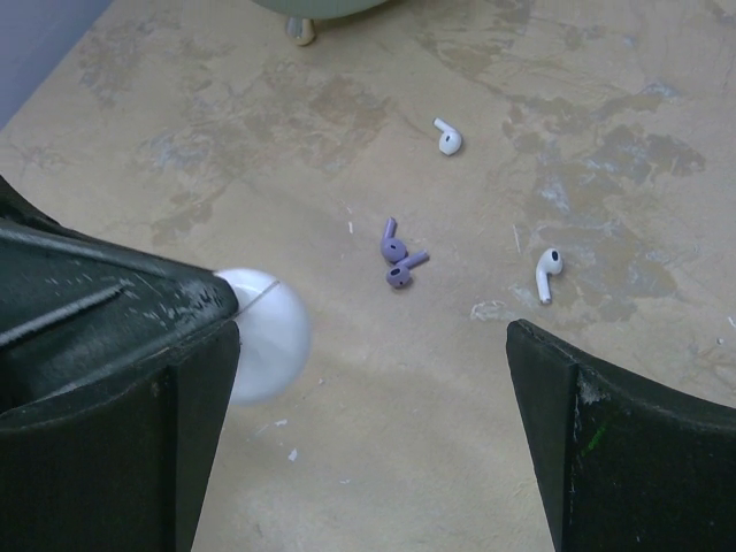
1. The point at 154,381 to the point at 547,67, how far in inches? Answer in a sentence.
A straight line from the point at 154,381 to the point at 547,67 would be 13.4 in long.
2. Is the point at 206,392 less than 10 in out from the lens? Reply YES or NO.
YES
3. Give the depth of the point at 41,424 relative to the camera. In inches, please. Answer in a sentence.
The point at 41,424 lies at roughly 2.6 in from the camera.
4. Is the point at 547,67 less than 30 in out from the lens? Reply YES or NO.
YES
